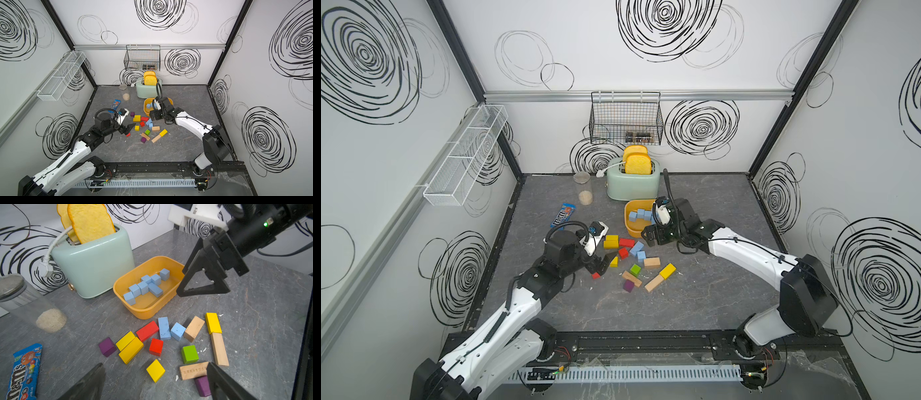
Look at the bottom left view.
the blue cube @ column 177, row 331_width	3.2 centimetres.
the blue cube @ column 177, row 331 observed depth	28.6 centimetres.
